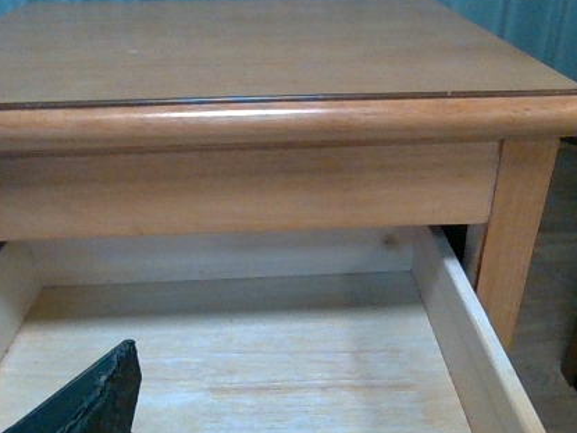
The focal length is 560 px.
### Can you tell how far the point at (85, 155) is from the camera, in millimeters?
335 mm

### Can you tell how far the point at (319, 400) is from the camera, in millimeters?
389 mm

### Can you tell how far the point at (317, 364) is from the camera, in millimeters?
420 mm

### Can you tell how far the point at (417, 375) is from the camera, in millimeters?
406 mm

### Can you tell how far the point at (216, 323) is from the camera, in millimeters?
462 mm

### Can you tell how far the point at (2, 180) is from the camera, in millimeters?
344 mm

